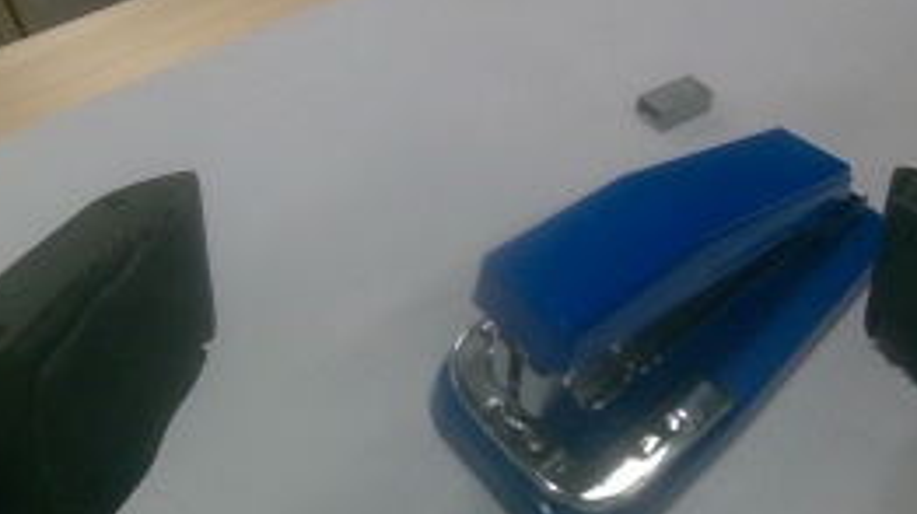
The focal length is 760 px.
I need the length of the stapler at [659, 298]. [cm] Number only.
11.7
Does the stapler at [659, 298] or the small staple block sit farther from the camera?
small staple block
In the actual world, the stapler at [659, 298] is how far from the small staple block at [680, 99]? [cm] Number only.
12.9
